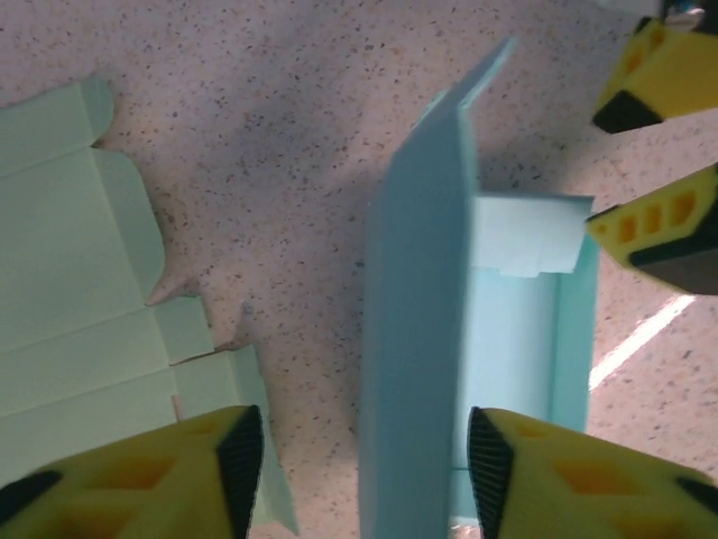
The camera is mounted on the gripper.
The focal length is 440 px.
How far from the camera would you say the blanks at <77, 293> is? Approximately 27.1 cm.
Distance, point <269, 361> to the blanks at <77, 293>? Approximately 12.9 cm.
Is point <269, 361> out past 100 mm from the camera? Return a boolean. True
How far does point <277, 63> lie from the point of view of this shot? Approximately 25.4 cm.
